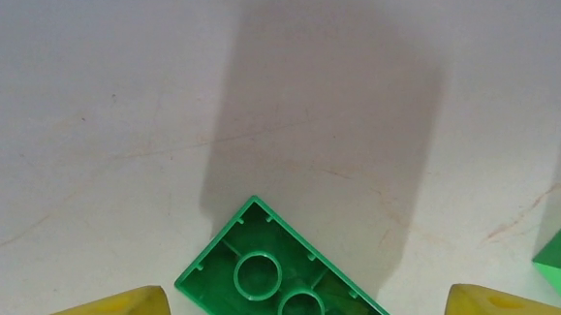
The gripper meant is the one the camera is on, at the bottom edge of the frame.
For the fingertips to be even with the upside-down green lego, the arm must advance 0.4 inches.
